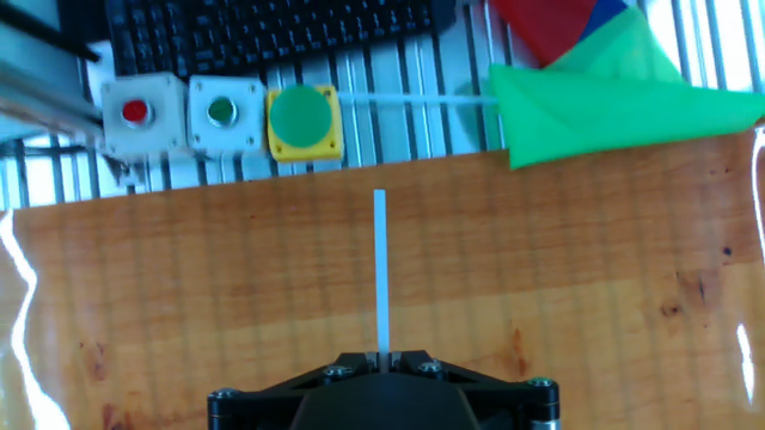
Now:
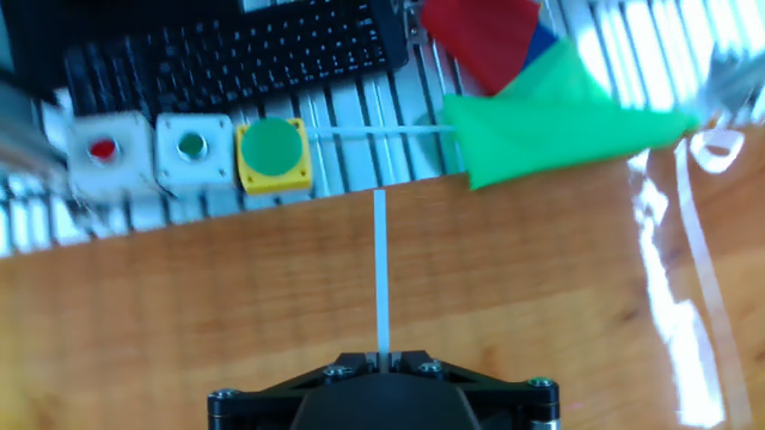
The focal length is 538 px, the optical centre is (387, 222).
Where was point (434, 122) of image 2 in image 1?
[478, 92]
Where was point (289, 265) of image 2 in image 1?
[318, 234]
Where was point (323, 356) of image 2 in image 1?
[348, 327]
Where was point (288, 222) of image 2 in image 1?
[319, 190]
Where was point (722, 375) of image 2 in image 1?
out of view
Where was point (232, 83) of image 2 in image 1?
[269, 40]
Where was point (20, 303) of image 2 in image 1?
[68, 253]
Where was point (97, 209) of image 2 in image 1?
[134, 166]
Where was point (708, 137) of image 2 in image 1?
out of view
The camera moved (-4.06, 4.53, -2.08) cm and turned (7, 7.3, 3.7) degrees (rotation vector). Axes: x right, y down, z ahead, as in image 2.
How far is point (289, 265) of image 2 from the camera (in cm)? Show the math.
In image 1: (318, 234)
Lens distortion: small
Corrected for the turn = (318, 234) rotated by (-7, -7.3, -3.7) degrees = (249, 308)
Parallax in y = 308 - 265 = 43 px
Pixels from centre = 308 - 222 = 86 px
Depth = (focal length * move down - pixels from centre * move ahead) / parallax = (538 * 4.53 - 86 * (-2.08)) / 43 = (2437.14 - (-178.88)) / 43 = 2616.02 / 43 = 60.8 cm
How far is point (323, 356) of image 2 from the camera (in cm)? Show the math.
In image 1: (348, 327)
Lens distortion: small
Corrected for the turn = (348, 327) rotated by (-7, -7.3, -3.7) degrees = (285, 404)
Parallax in y = 404 - 356 = 48 px
Pixels from centre = 404 - 222 = 182 px
Depth = (focal length * move down - pixels from centre * move ahead) / parallax = (538 * 4.53 - 182 * (-2.08)) / 48 = (2437.14 - (-378.56)) / 48 = 2815.7 / 48 = 58.7 cm
